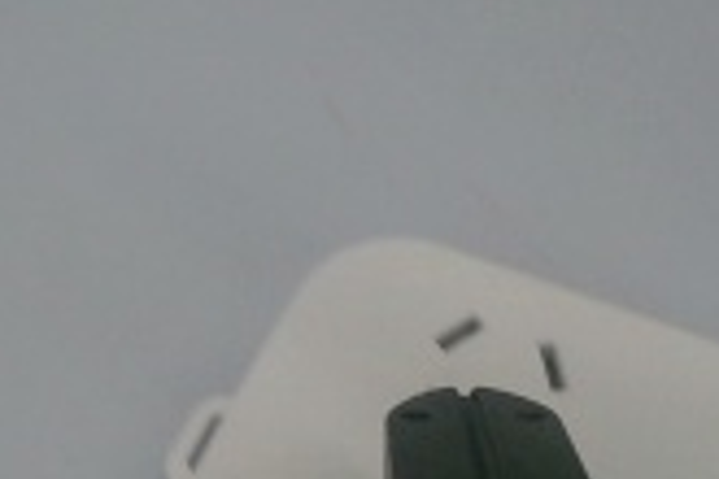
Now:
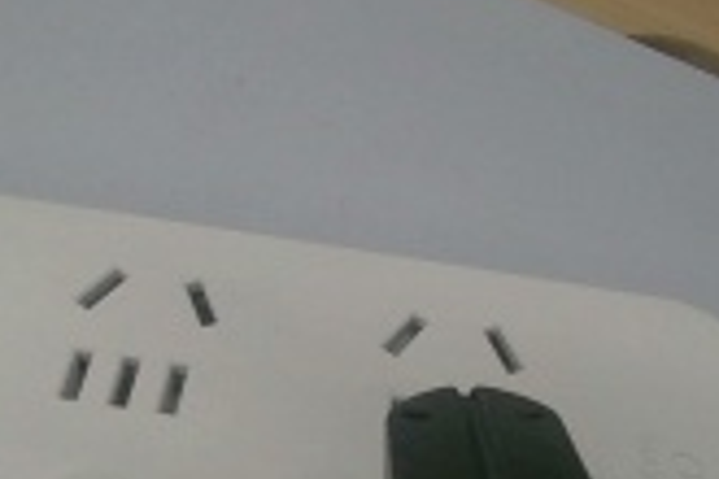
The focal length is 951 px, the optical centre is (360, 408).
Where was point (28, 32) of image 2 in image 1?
out of view
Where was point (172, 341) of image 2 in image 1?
out of view
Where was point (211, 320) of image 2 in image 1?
out of view
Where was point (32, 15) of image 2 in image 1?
out of view
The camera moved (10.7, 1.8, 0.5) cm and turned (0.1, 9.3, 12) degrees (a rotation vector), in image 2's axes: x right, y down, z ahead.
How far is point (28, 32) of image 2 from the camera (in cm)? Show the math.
Same point in image 1: out of view, so can't triangulate
Estimated depth ≈ 19.8 cm
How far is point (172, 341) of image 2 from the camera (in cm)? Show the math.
Same point in image 1: out of view, so can't triangulate
Estimated depth ≈ 12.5 cm
